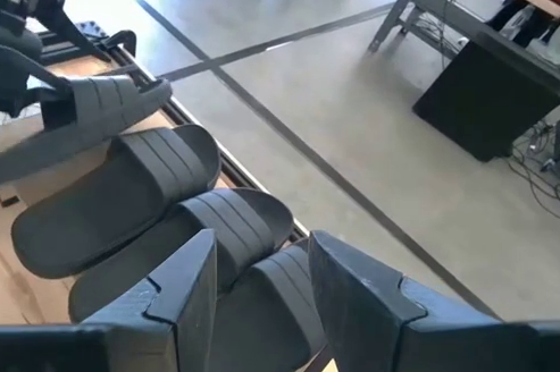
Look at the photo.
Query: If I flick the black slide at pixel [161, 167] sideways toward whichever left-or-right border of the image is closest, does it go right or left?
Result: left
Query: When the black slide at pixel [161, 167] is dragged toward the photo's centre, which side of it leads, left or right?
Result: right
